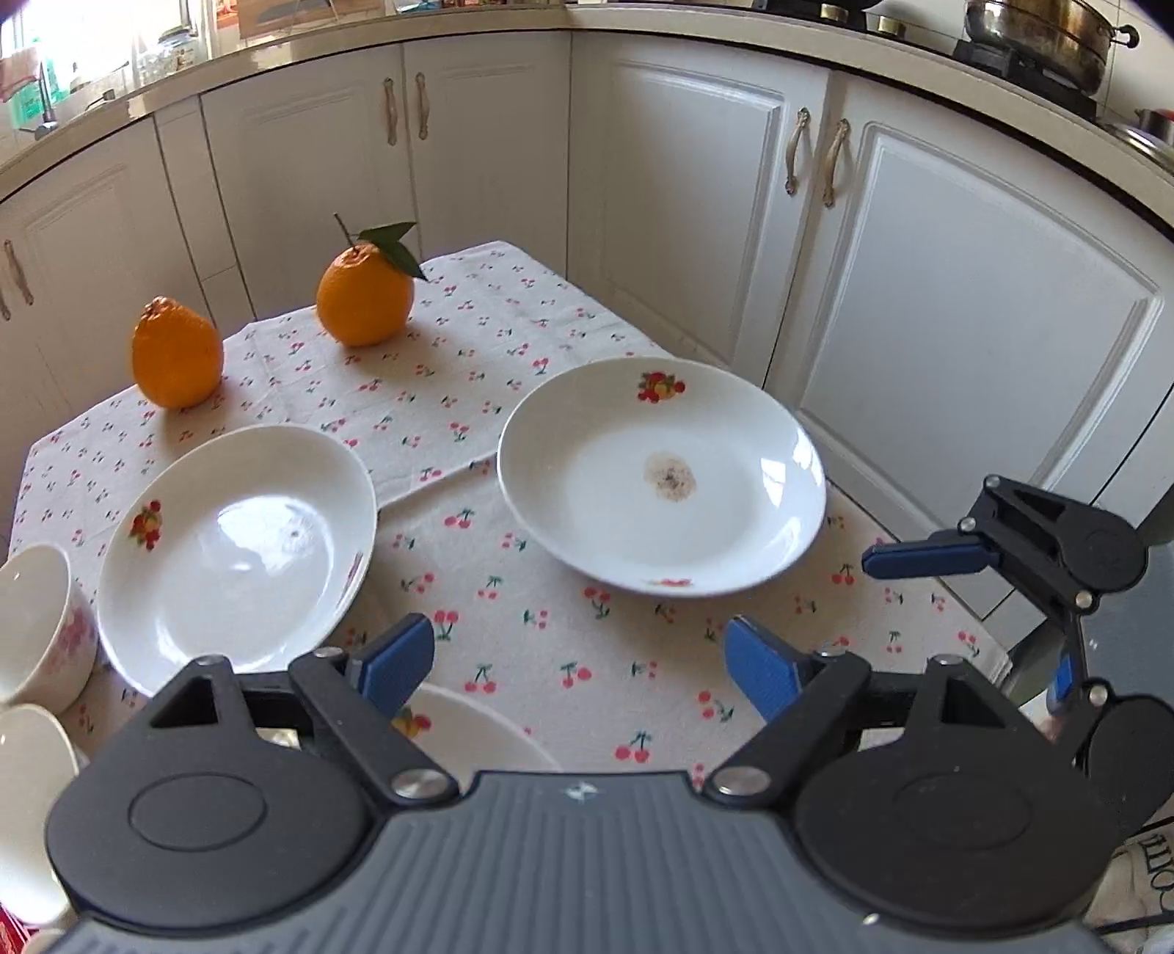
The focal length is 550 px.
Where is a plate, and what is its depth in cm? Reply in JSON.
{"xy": [662, 475], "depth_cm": 32.3}
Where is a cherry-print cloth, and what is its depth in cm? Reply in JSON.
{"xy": [617, 680], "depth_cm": 24.3}
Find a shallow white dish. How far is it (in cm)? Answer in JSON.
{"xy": [458, 733], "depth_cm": 20.0}
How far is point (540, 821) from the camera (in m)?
0.05
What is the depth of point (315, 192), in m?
0.83
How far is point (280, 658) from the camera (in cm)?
23.2
